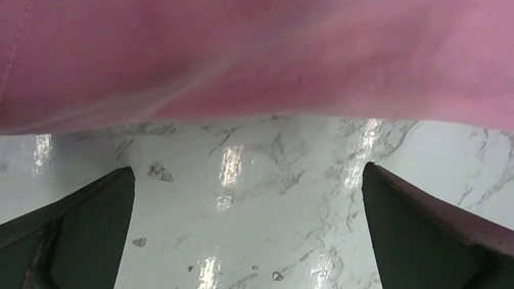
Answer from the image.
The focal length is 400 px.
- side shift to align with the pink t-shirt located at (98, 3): Left 4.7 cm
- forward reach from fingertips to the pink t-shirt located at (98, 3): 3.1 cm
